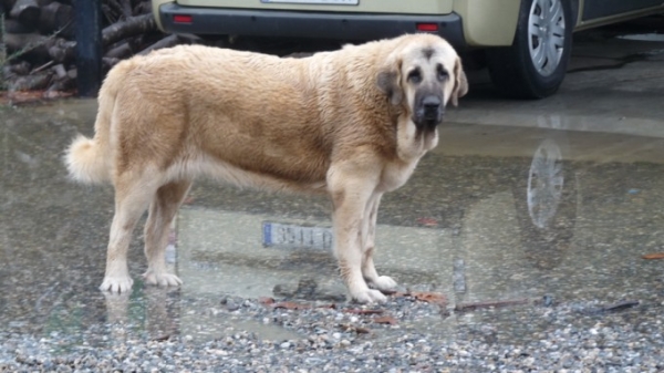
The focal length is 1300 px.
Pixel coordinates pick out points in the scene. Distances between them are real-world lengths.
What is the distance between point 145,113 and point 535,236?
2.08 meters

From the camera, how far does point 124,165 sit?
5.84m

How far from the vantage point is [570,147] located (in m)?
8.24

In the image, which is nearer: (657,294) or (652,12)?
(657,294)

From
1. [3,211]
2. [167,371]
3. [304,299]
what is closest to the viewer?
[167,371]

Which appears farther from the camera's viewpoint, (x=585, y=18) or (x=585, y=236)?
(x=585, y=18)

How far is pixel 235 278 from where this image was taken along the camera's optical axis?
600cm

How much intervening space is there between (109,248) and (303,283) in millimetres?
904

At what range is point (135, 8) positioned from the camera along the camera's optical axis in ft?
38.0

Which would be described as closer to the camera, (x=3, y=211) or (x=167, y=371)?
(x=167, y=371)

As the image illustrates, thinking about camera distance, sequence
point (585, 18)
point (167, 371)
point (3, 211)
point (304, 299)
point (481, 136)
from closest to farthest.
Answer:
point (167, 371) → point (304, 299) → point (3, 211) → point (481, 136) → point (585, 18)

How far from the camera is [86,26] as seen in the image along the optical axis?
33.6 ft

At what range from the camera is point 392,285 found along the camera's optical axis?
5879 mm

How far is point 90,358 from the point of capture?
4926mm

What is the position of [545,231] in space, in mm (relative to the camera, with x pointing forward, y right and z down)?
(6594, 1081, 230)

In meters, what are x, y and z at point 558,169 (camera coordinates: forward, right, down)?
(7.74, 1.35, -0.10)

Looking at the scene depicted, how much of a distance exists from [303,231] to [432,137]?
127 cm

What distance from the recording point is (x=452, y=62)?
5.64m

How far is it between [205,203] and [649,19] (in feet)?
27.2

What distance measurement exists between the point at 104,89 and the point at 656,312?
2.63 meters

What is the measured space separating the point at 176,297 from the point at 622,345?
1978 millimetres

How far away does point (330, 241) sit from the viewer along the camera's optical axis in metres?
6.59

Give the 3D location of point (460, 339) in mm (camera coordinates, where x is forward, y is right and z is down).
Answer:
(5125, 509, 602)
